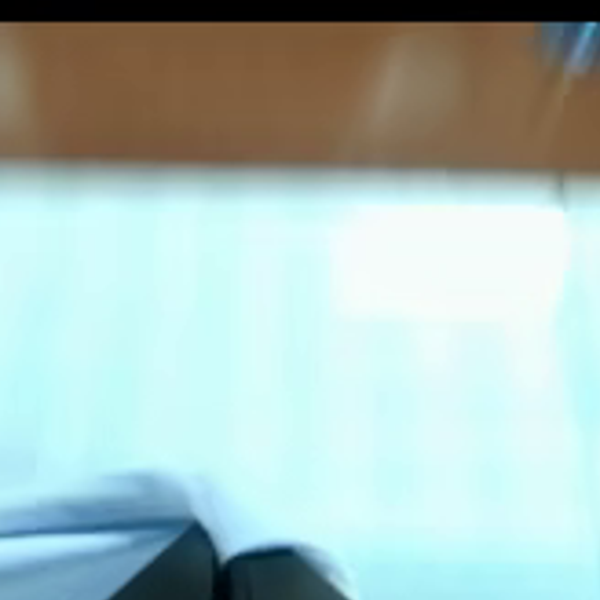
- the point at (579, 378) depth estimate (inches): 30.4
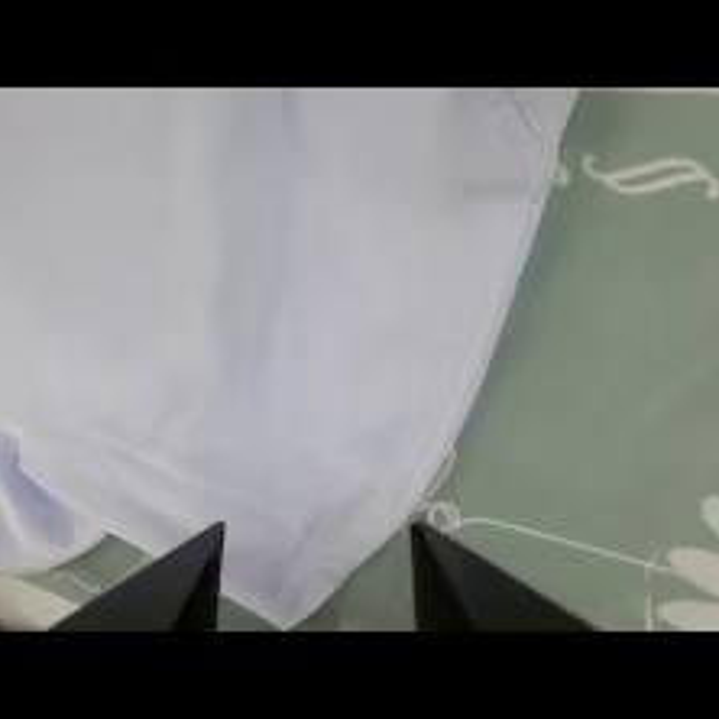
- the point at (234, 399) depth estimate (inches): 11.7
